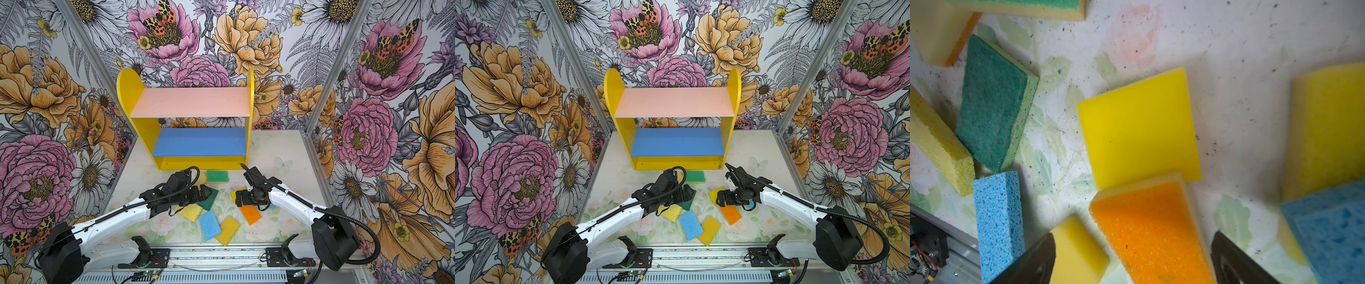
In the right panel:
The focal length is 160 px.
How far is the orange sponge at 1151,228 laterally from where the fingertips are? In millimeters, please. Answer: right: 14 millimeters
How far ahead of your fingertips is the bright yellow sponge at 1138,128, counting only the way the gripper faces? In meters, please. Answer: 0.047 meters
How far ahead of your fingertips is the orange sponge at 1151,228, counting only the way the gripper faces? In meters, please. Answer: 0.012 meters
